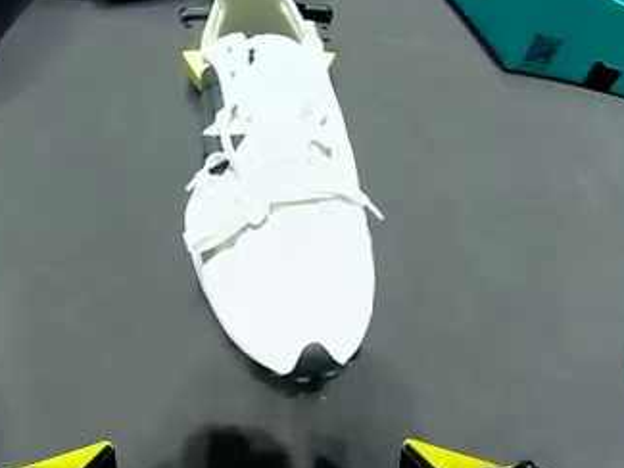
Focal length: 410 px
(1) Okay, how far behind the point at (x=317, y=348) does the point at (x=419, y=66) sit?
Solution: Roughly 7.8 inches
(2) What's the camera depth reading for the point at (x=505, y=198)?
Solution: Roughly 12.2 inches
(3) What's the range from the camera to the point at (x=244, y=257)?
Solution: Roughly 8.0 inches
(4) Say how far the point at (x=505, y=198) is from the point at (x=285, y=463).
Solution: Roughly 10.3 inches
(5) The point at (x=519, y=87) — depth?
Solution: Roughly 15.4 inches
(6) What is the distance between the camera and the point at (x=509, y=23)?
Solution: Roughly 14.5 inches
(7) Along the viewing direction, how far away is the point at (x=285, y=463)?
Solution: Roughly 8.1 inches
